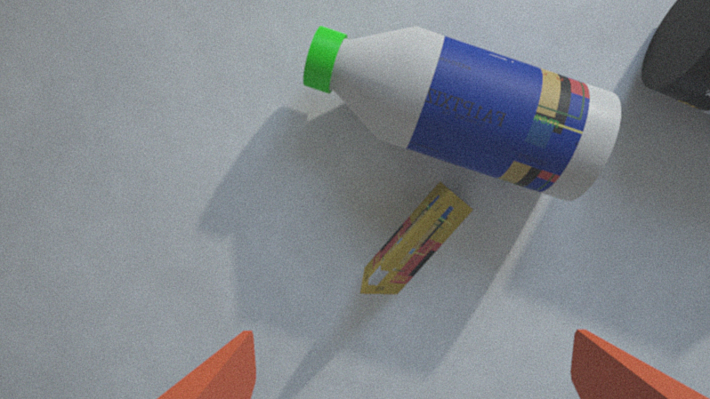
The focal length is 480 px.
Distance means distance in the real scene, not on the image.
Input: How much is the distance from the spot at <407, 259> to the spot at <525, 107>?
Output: around 9.7 centimeters
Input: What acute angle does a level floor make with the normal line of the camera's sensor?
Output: around 81 degrees
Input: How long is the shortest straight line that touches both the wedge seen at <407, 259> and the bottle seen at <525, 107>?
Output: around 1.2 centimeters
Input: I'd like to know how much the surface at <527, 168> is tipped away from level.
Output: around 43 degrees
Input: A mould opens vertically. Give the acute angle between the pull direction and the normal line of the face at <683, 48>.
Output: around 90 degrees
